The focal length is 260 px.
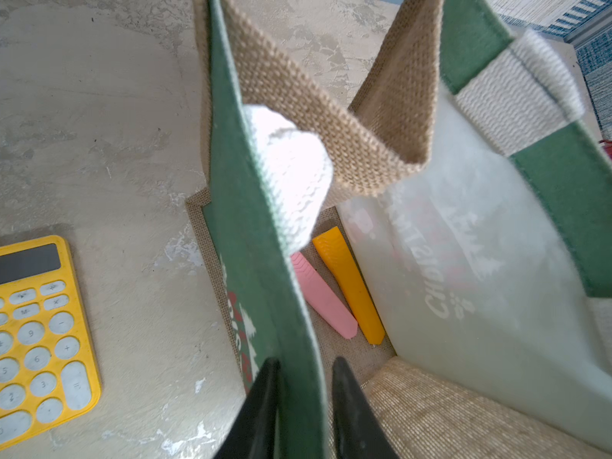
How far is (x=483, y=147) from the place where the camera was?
0.13 m

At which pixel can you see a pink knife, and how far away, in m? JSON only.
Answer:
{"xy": [321, 294], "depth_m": 0.287}

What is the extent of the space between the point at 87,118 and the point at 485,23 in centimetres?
33.0

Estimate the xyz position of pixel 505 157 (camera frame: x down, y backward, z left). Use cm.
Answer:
(-3.3, -12.3, -9.7)

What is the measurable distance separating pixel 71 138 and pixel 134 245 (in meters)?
0.12

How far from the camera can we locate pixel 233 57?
0.229 ft

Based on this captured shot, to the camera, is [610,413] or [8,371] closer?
[610,413]

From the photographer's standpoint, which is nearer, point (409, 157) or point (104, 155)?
point (409, 157)

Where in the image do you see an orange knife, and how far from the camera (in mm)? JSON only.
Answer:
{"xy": [351, 286], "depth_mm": 309}

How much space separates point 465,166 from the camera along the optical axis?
0.457 feet

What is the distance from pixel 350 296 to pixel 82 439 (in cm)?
26.8

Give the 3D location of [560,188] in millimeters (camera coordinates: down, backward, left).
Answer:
(-17, -112, -112)

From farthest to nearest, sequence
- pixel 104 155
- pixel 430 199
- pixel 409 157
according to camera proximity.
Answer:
pixel 104 155, pixel 430 199, pixel 409 157

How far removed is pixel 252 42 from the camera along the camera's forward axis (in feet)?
0.22

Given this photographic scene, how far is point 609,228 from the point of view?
0.341 ft

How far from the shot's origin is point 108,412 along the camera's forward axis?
22.4 cm

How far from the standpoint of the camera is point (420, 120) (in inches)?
3.31

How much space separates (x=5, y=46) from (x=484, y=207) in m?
0.43

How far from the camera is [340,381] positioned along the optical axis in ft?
0.26
